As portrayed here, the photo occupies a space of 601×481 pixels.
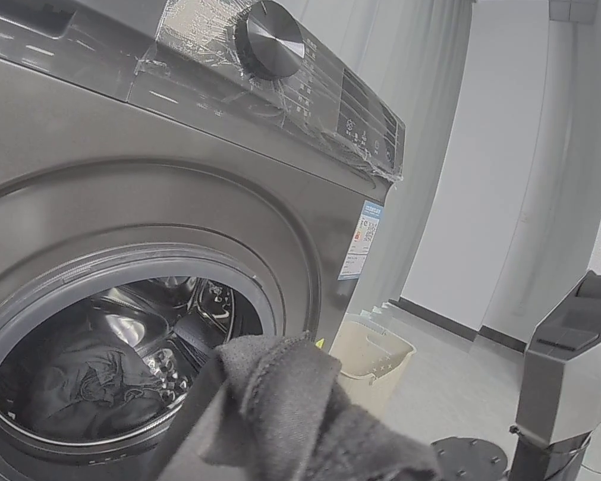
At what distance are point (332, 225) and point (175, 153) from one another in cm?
21.1

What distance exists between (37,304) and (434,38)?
225.4 centimetres

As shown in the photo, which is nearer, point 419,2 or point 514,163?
point 419,2

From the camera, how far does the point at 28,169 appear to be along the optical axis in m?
0.124

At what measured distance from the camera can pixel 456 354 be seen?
6.345 ft

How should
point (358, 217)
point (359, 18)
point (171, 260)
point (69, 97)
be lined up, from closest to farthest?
1. point (69, 97)
2. point (171, 260)
3. point (358, 217)
4. point (359, 18)

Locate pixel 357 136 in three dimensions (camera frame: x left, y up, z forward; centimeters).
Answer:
(-6.4, 11.2, 32.1)

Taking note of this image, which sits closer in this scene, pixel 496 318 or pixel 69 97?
pixel 69 97

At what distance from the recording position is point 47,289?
0.157 metres

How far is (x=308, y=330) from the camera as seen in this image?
41.9 cm

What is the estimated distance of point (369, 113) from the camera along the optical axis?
1.111 feet

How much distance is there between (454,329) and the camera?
237.2 centimetres

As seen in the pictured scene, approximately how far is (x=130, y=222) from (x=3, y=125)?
0.330ft

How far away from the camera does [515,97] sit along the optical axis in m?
2.078

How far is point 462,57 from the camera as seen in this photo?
2.200 metres

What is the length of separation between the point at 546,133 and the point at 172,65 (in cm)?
286.8

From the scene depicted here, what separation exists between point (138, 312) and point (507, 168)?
262.2 centimetres

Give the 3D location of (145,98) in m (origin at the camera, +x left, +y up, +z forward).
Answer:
(0.091, 0.081, 0.154)

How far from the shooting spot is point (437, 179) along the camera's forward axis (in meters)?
2.398

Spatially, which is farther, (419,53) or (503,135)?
(503,135)

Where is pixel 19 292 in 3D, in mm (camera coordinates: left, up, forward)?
(170, -40, 146)

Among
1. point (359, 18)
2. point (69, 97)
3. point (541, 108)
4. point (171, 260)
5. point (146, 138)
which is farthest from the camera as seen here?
point (541, 108)

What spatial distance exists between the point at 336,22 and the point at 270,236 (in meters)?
1.031
